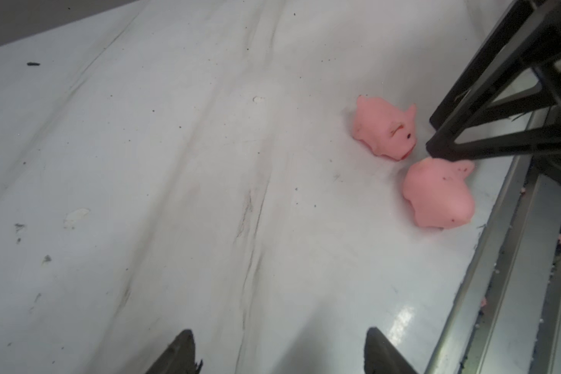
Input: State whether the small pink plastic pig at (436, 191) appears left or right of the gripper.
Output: right
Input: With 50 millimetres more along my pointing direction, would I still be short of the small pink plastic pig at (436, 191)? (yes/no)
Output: yes
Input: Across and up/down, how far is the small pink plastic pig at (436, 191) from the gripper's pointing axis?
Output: 91 millimetres right, 24 millimetres up
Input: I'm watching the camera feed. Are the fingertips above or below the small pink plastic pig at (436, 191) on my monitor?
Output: below
